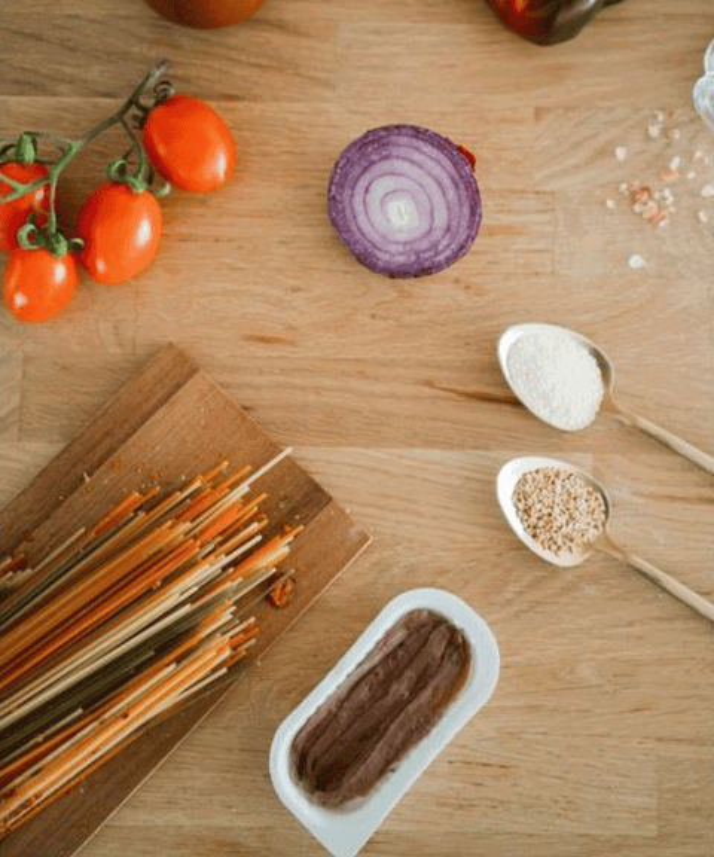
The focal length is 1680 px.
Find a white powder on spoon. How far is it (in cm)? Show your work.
Location: (555, 378)
Opposite edges: (522, 335), (591, 421)
Apparent size = sqrt((591 - 522)^2 + (421 - 335)^2) = 110 px
Physical size: about 4.9 cm
Depth = focal length * physical size / apparent size = 1680 * 4.9 / 110 = 74.8 cm
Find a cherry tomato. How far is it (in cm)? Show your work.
Location: (118, 232)
Opposite edges: (107, 283), (130, 188)
Apparent size = sqrt((130 - 107)^2 + (283 - 188)^2) = 98 px
Physical size: about 4.3 cm
Depth = focal length * physical size / apparent size = 1680 * 4.3 / 98 = 73.7 cm
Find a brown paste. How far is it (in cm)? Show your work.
Location: (381, 708)
Opposite edges: (308, 792), (454, 625)
Apparent size = sqrt((454 - 308)^2 + (792 - 625)^2) = 222 px
Physical size: about 9.6 cm
Depth = focal length * physical size / apparent size = 1680 * 9.6 / 222 = 72.6 cm
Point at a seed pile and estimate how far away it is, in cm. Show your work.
Location: (560, 509)
Opposite edges: (521, 478), (595, 539)
Apparent size = sqrt((595 - 521)^2 + (539 - 478)^2) = 96 px
Physical size: about 4.3 cm
Depth = focal length * physical size / apparent size = 1680 * 4.3 / 96 = 75.2 cm
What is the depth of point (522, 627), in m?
0.75
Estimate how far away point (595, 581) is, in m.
0.75
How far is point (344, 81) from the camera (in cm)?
77.8
